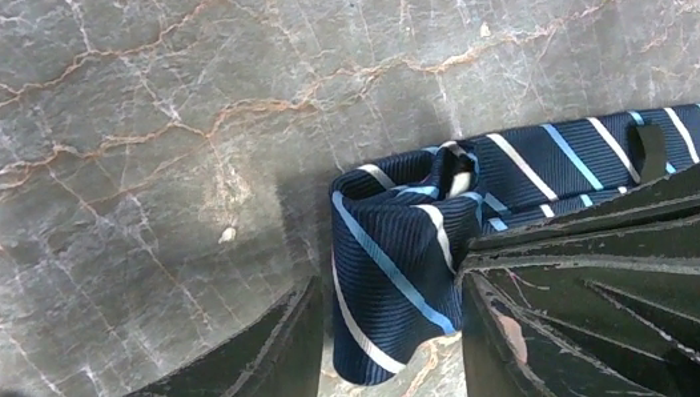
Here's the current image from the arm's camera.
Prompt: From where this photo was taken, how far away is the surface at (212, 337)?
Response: 151 mm.

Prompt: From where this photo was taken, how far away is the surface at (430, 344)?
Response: 187 mm.

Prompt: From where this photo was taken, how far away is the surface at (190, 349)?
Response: 149 mm.

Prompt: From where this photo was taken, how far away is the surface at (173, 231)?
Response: 145 mm.

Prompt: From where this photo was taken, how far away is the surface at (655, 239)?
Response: 132 mm.

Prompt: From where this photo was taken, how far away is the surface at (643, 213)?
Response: 141 mm.

